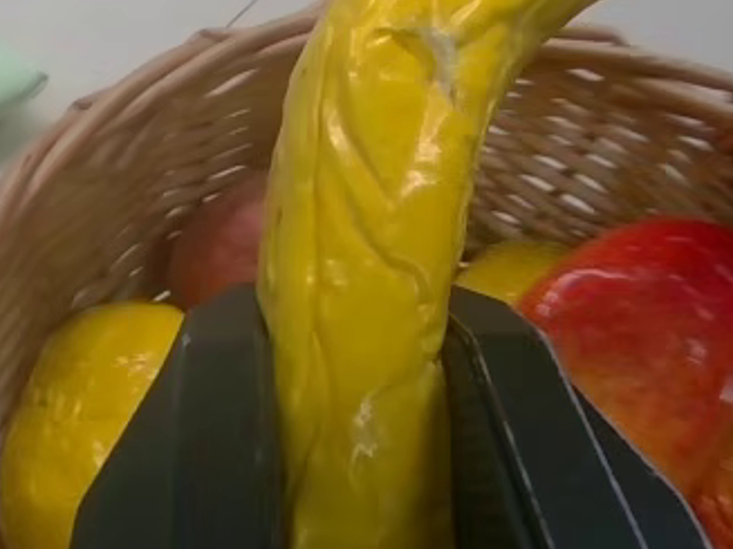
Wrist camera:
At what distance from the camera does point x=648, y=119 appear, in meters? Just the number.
0.217

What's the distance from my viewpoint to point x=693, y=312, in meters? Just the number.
0.181

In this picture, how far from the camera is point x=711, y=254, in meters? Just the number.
0.191

